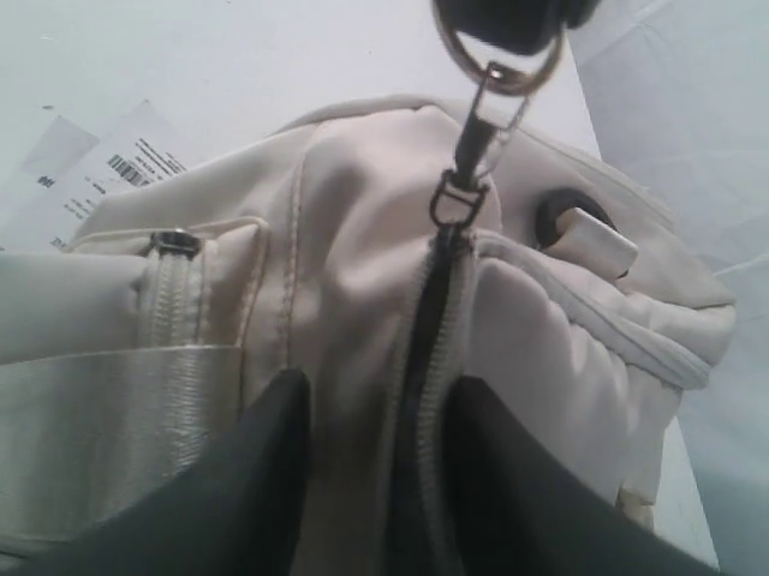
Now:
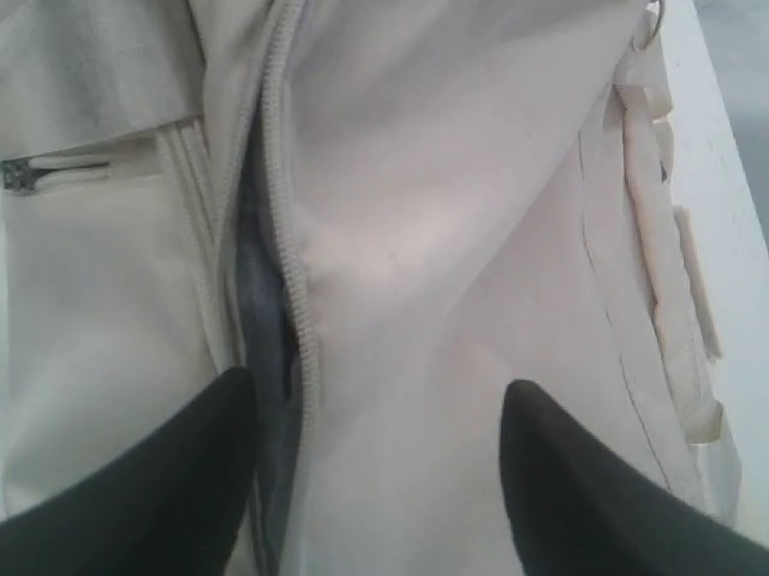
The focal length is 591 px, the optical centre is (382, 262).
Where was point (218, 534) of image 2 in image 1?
on the gripper
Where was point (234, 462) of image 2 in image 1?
on the gripper
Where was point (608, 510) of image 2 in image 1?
on the gripper
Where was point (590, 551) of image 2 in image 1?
on the gripper
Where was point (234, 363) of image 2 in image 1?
moved
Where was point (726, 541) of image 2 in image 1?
on the gripper
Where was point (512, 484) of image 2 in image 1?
on the gripper
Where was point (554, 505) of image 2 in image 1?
on the gripper
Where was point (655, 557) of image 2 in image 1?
on the gripper
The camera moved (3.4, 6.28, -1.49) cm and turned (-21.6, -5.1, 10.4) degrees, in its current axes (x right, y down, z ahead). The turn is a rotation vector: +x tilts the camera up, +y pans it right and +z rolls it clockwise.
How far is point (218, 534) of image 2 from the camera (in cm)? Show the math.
Same point in image 1: it moves with the camera, so can't triangulate
Depth by eye ≈ 9.4 cm
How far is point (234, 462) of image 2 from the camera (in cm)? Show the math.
Same point in image 1: it moves with the camera, so can't triangulate
Depth by eye ≈ 10.0 cm
